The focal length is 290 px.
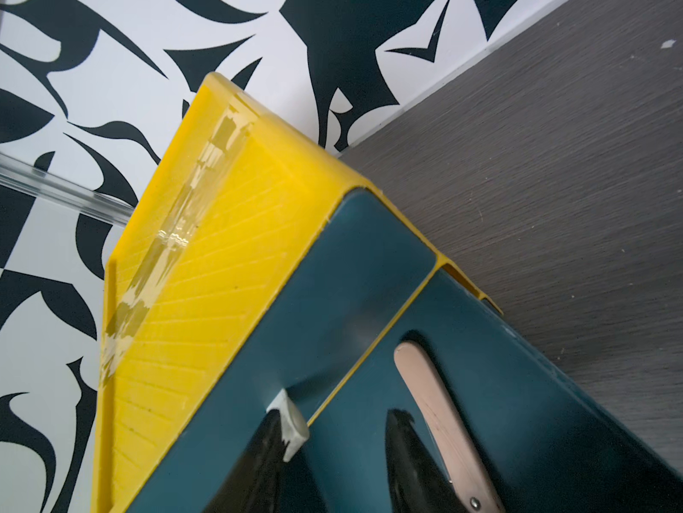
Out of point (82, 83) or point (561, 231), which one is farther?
point (82, 83)

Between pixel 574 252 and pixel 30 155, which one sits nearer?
pixel 574 252

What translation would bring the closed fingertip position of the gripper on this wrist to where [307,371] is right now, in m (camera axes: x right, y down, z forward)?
(-0.015, -0.005, 0.029)

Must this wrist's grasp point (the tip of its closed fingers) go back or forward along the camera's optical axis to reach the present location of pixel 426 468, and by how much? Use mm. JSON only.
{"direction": "back", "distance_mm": 25}

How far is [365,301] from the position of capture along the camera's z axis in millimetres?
118

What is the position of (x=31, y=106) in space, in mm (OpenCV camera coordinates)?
(-428, -193, 396)

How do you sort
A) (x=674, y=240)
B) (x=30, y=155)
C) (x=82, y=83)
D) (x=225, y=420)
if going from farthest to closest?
(x=30, y=155)
(x=82, y=83)
(x=674, y=240)
(x=225, y=420)

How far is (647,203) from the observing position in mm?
211

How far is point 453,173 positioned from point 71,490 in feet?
2.218

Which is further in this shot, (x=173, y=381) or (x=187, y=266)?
(x=187, y=266)

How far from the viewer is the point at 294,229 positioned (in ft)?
0.307

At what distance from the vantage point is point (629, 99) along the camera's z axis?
9.39 inches

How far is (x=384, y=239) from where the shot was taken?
3.95 inches

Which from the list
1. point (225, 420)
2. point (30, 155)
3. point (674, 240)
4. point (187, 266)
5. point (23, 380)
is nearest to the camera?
point (225, 420)

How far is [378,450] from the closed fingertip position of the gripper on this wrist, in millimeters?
133

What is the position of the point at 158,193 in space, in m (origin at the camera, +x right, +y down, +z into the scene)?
(-0.134, -0.043, 0.210)

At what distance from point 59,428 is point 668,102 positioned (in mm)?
794

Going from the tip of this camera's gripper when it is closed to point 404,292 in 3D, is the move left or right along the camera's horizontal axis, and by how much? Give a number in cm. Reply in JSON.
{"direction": "right", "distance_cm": 2.8}

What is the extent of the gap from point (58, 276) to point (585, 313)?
71.3cm

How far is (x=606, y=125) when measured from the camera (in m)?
0.242

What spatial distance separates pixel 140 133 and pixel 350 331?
0.494 metres

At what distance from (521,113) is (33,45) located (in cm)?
55.7

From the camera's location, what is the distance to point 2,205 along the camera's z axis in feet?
1.492

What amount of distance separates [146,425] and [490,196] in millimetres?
311

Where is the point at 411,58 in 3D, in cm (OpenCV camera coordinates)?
(9.1, -23.8, 37.2)

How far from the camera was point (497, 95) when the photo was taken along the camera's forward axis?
0.317 m

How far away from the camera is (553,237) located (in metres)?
0.242
